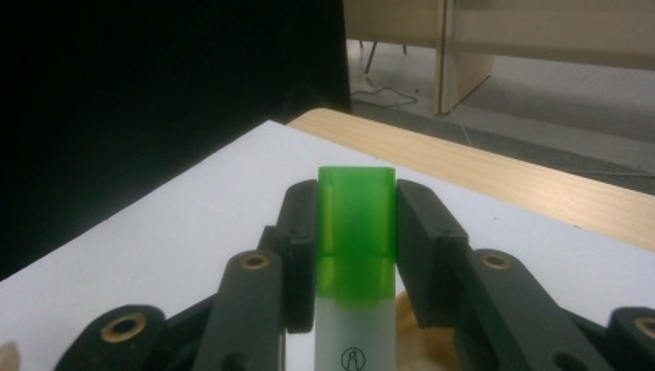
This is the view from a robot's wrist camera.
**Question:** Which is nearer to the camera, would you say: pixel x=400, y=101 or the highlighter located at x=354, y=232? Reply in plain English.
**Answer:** The highlighter located at x=354, y=232 is closer.

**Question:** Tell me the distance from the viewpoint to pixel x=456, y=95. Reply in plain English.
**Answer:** About 1696 mm from the camera.

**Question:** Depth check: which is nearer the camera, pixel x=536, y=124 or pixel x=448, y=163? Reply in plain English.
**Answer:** Pretty sure it's pixel x=448, y=163.

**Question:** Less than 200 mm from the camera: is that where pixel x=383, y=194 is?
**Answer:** Yes

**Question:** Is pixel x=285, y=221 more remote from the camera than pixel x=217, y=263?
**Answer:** No

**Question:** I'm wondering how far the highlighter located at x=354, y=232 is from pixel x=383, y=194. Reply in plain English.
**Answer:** That's roughly 13 mm.

